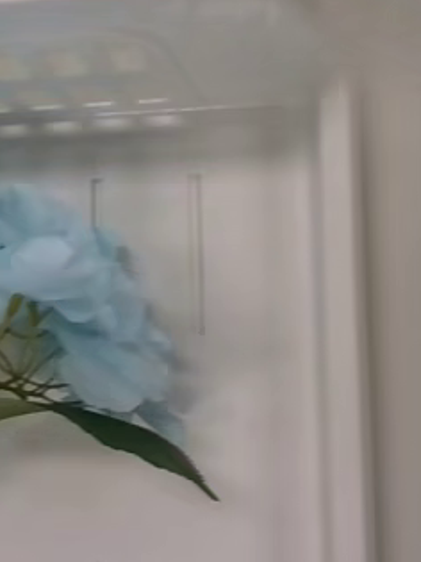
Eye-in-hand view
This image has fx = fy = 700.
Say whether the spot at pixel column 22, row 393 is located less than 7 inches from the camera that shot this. No.
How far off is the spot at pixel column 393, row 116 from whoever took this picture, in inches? Approximately 12.6 inches.
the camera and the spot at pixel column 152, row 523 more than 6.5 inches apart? Yes.
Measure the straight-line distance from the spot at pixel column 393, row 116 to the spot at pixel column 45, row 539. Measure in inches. Approximately 10.0 inches.
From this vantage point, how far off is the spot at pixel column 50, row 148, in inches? Approximately 13.1 inches.
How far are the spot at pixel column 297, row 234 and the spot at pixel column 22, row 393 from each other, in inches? Approximately 5.4 inches.
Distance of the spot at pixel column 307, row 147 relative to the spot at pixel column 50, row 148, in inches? Approximately 4.8 inches.
